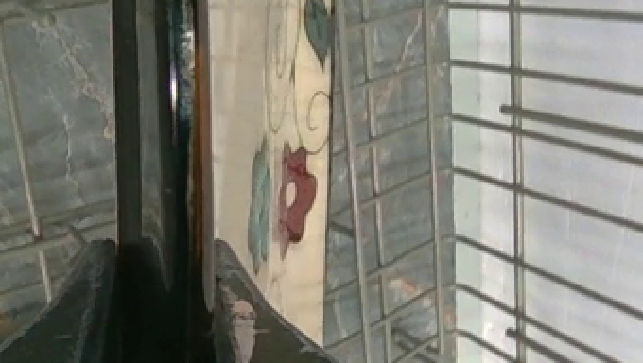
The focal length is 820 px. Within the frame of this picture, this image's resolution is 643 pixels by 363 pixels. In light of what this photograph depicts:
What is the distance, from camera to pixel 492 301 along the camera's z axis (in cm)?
47.2

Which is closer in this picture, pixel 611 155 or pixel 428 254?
pixel 611 155

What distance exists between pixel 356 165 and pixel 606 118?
12.4 centimetres

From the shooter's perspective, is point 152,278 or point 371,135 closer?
point 152,278

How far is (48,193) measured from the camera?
1.234ft

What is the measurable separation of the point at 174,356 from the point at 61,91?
28.3 cm

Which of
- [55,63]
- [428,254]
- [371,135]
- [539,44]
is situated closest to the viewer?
[55,63]

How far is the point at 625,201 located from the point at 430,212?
0.119 m

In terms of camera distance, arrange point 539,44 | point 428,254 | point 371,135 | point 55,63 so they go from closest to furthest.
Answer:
point 55,63 → point 539,44 → point 371,135 → point 428,254

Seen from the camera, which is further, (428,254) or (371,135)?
(428,254)

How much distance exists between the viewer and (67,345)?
93 mm

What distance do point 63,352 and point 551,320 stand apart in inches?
15.00

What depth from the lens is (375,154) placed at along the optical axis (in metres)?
0.454

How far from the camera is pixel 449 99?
1.520 ft

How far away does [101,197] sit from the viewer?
0.391m

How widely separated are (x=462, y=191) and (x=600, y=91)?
0.110m

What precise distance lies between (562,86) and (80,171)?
0.228m

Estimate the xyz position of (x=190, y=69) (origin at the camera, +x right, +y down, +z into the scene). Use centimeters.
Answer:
(-1.7, -1.5, 10.6)

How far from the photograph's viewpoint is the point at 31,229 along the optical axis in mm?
375

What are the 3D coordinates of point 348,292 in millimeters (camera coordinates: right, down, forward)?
(13, 61, 466)

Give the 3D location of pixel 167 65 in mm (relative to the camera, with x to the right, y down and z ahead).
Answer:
(-20, -15, 105)

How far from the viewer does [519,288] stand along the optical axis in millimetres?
451

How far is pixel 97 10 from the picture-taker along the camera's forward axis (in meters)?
0.368
